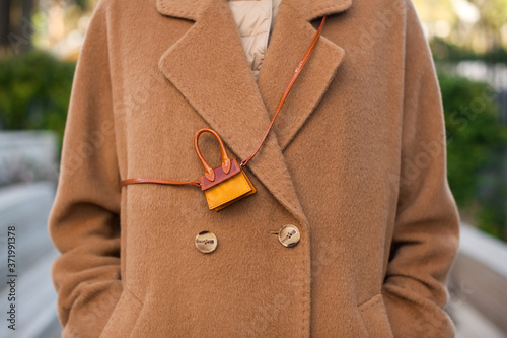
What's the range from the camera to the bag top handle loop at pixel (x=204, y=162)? approx. 1.029 meters
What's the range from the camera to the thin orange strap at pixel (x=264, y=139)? approx. 1.035 meters
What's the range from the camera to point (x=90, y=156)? approx. 1.150 meters
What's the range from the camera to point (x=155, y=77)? approx. 1.082 meters
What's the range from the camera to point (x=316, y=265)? approx. 1.052 meters
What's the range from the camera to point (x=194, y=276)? approx. 1.047 meters
